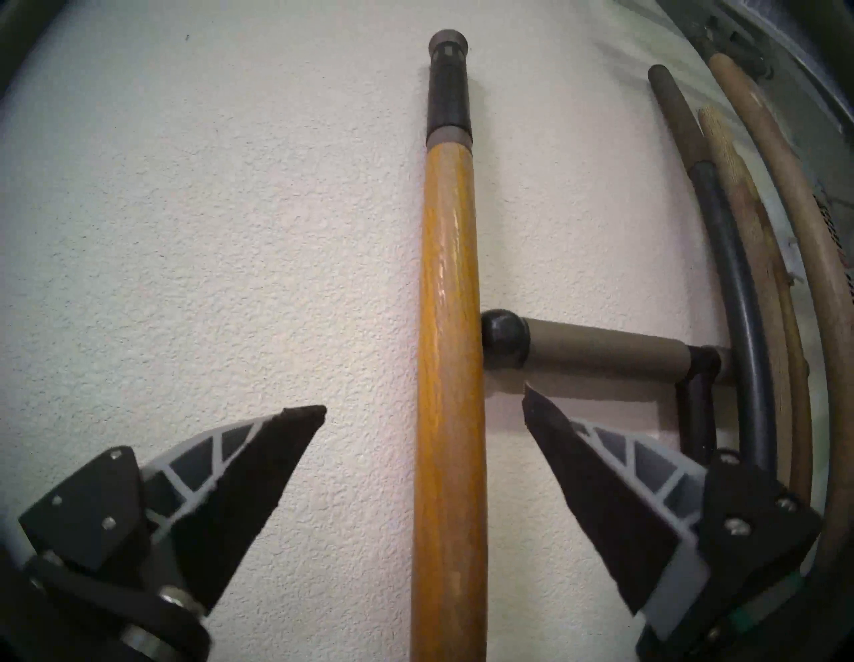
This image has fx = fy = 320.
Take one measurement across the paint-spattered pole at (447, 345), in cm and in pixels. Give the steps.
True span ≈ 3.3 cm
Edges: (418, 345), (481, 346)
Apparent span = √((481 - 418)² + (346 - 345)²) = 63 px
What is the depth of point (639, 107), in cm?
37.2
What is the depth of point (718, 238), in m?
0.272
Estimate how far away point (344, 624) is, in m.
0.166
